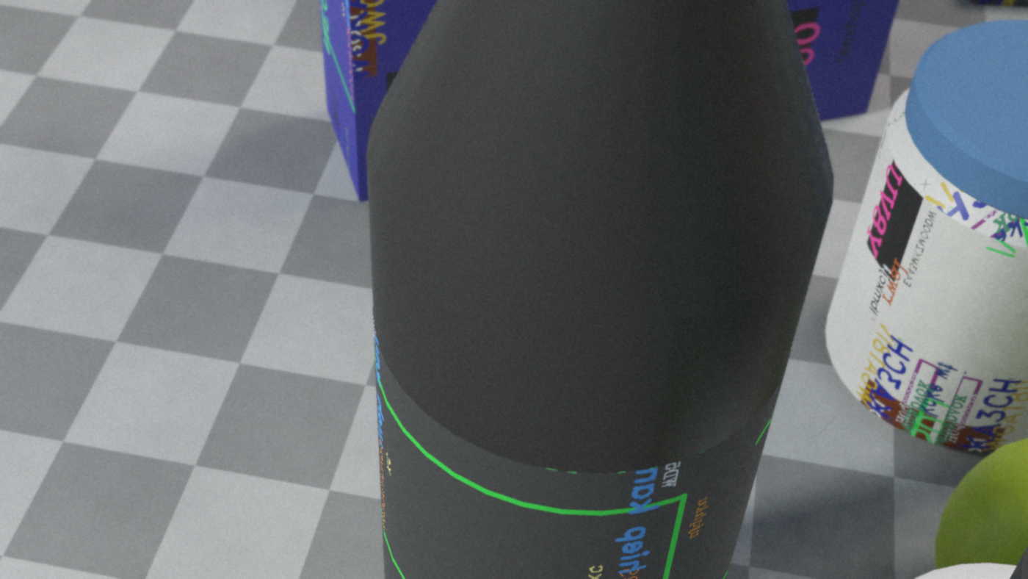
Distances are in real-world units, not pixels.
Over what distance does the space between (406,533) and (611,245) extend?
96mm

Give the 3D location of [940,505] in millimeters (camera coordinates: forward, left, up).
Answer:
(406, -127, -64)

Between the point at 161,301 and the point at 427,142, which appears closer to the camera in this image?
the point at 427,142

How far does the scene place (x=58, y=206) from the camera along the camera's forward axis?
479 mm

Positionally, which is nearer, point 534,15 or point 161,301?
point 534,15

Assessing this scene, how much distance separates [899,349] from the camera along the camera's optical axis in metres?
0.40

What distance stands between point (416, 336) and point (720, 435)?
0.05m

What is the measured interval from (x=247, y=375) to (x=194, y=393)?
17mm

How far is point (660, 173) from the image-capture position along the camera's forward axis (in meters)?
0.19

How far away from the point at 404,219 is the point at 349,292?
25.3cm

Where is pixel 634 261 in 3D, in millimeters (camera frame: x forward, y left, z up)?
(193, -17, 4)

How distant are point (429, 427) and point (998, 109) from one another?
0.21 meters

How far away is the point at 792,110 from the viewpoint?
20.0 centimetres

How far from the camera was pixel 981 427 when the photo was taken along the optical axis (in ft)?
1.33

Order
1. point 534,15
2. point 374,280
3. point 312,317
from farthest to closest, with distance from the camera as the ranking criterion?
point 312,317 → point 374,280 → point 534,15

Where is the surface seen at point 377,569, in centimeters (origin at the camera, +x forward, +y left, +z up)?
(38.2, 3.8, -7.8)

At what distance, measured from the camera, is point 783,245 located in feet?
0.67

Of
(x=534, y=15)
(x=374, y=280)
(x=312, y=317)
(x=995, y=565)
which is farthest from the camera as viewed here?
(x=312, y=317)

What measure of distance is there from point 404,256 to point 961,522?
0.659ft

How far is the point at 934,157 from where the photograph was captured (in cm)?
36.3

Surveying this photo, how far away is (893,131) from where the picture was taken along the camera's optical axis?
1.257ft

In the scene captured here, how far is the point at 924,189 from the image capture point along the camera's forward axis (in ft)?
1.20
